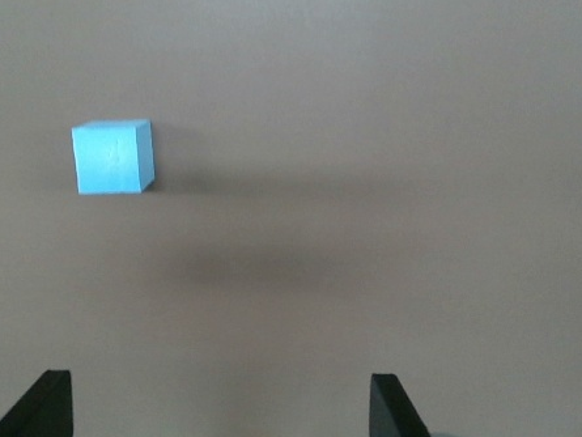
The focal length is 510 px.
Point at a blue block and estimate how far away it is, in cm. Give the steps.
Position in the image: (111, 156)
Edges: (74, 161), (154, 154)
Apparent size = sqrt((154 - 74)^2 + (161 - 154)^2) = 80 px
True size: about 7.5 cm
Distance = focal length * true size / apparent size = 510 * 7.5 / 80 = 47.8 cm
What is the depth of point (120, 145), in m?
0.463
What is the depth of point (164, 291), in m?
0.549
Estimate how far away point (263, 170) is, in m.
0.510
